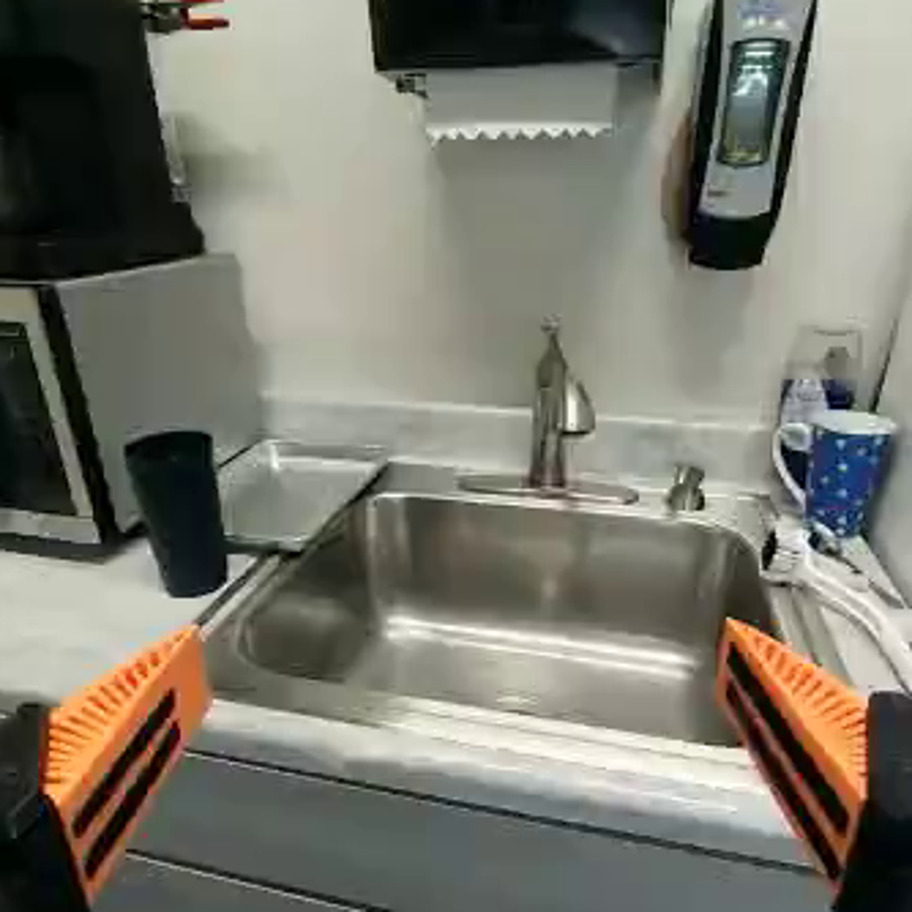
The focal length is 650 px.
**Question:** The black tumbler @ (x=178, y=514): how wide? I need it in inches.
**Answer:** approx. 2.8 inches

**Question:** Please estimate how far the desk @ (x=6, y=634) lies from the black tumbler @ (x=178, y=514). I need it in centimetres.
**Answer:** approx. 21.0 centimetres

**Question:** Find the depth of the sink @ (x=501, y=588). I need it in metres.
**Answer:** approx. 0.965 metres

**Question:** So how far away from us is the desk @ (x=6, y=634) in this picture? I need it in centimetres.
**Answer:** approx. 66.1 centimetres

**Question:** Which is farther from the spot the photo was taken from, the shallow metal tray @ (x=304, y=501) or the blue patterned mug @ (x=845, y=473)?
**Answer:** the shallow metal tray

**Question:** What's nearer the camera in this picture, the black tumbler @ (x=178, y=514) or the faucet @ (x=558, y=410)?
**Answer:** the black tumbler

